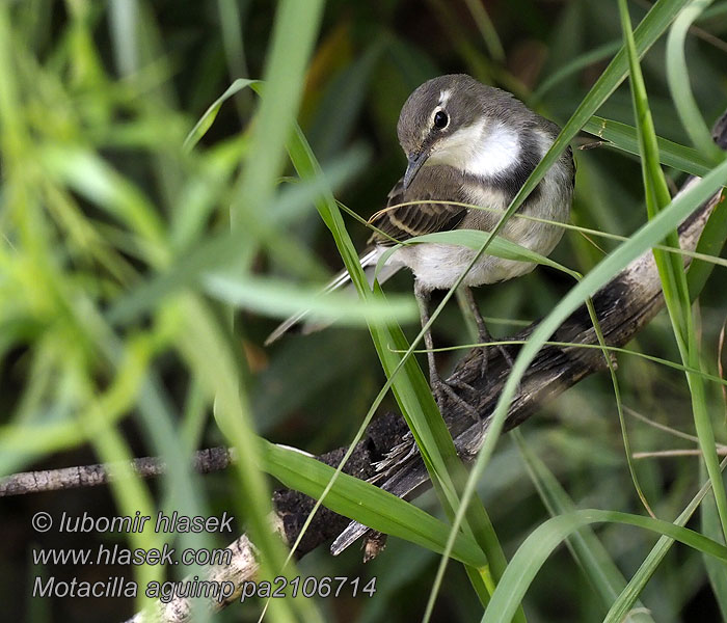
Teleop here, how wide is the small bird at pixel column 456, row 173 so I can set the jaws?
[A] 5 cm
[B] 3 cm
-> [A]
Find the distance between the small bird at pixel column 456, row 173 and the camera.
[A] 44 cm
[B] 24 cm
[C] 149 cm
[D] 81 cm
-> [A]
